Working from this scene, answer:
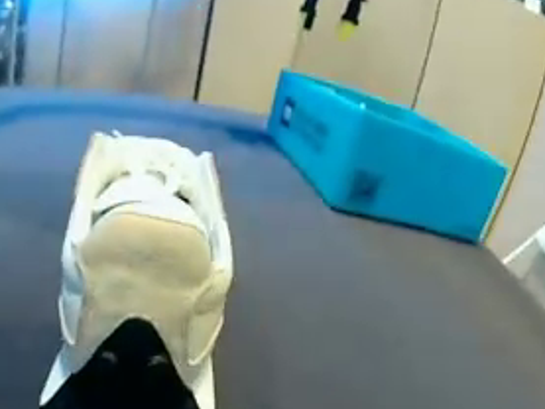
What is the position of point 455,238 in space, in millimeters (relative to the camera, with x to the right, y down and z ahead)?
(306, 39, 642)

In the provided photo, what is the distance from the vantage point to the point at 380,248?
49.4cm

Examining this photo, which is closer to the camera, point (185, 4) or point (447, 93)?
point (185, 4)

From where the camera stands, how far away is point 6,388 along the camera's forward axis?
6.89 inches

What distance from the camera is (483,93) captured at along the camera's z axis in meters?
2.47

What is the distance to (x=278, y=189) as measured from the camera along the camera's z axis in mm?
567

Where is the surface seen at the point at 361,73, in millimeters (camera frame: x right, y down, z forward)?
(581, -827, 2488)

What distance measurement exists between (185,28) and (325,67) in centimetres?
90.0

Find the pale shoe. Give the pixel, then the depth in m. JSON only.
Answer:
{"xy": [138, 295], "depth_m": 0.144}

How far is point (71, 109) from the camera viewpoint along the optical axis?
74.2 centimetres

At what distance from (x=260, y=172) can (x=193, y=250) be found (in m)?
0.47

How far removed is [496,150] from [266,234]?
2.69 meters

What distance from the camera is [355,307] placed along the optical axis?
1.173ft

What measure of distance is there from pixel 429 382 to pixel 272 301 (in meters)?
0.15

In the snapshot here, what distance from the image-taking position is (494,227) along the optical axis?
2.65m

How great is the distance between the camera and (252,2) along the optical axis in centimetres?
204.3

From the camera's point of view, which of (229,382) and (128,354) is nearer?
(128,354)

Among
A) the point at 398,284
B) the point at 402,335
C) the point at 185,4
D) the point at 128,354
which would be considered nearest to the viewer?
the point at 128,354
